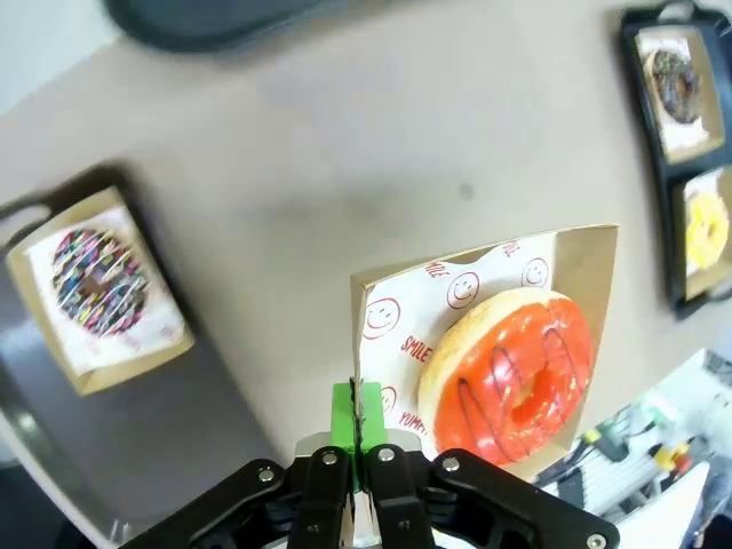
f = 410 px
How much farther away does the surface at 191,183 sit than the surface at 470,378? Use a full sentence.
The range offset of the surface at 191,183 beyond the surface at 470,378 is 15.7 cm.
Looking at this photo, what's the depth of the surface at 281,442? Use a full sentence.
Seen from the camera, the surface at 281,442 lies at a depth of 38.9 cm.
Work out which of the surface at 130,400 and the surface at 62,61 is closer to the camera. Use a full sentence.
Looking at the surface at 130,400 and the surface at 62,61, what sits nearer the lens is the surface at 62,61.
